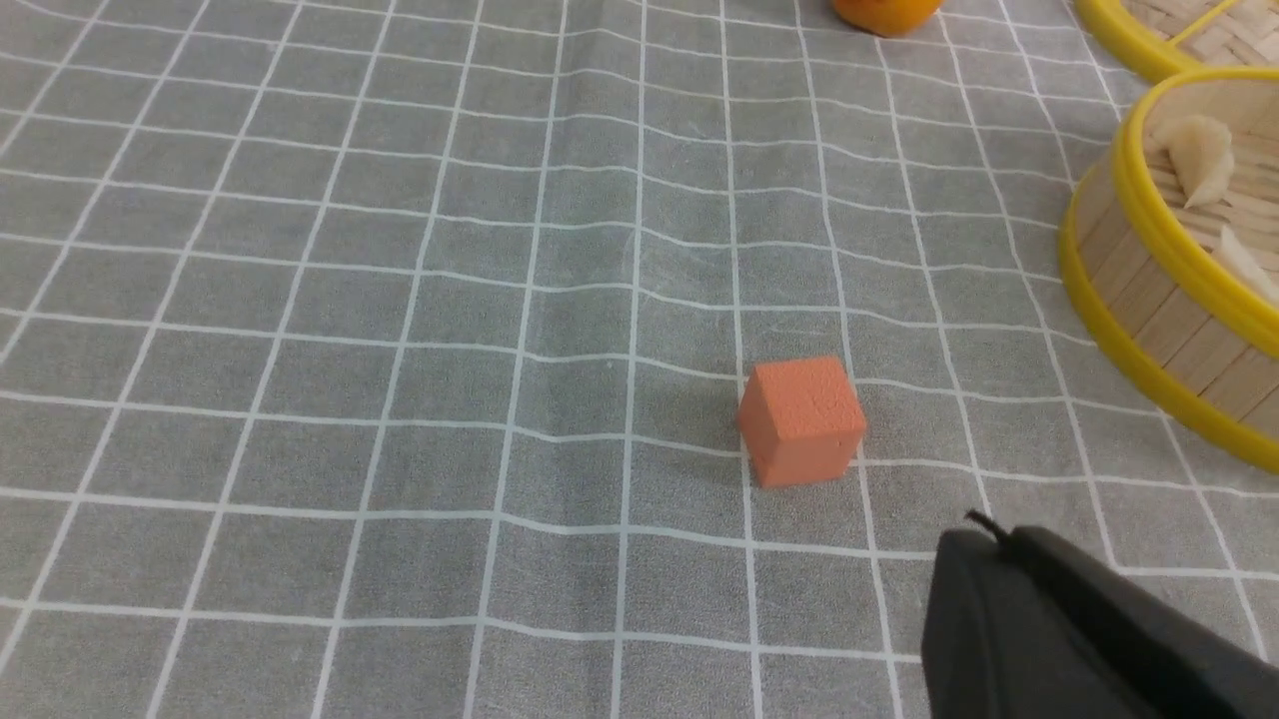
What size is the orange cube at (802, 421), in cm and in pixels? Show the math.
Real span ≈ 5.0 cm
Endpoints: (739, 429), (862, 414)
Span in pixels = √((862 − 739)² + (429 − 414)²) = 124 px
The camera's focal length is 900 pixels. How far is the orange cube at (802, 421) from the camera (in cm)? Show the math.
Distance = focal length × real span ÷ span in pixels = 900 × 5.0 ÷ 124 = 36.3 cm
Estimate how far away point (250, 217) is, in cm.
40.8
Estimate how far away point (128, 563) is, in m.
0.305
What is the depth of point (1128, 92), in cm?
56.2
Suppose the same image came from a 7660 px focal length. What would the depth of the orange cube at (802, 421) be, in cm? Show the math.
Distance = focal length × real span ÷ span in pixels = 7660 × 5.0 ÷ 124 = 308.9 cm
